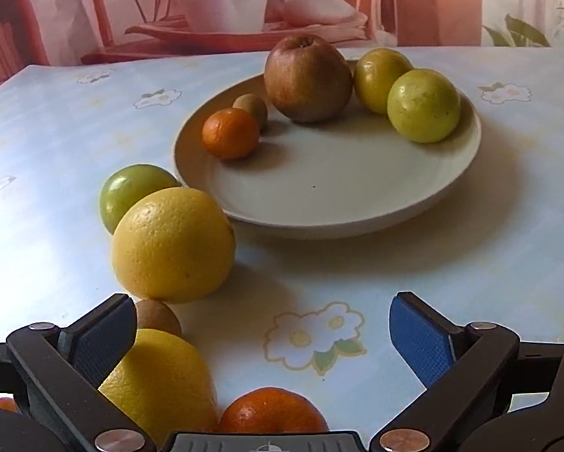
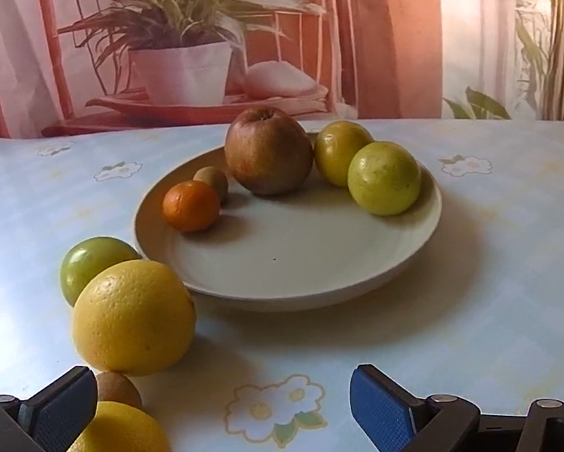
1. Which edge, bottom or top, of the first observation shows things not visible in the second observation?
bottom
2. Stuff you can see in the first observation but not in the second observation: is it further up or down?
down
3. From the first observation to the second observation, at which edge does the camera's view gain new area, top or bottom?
top
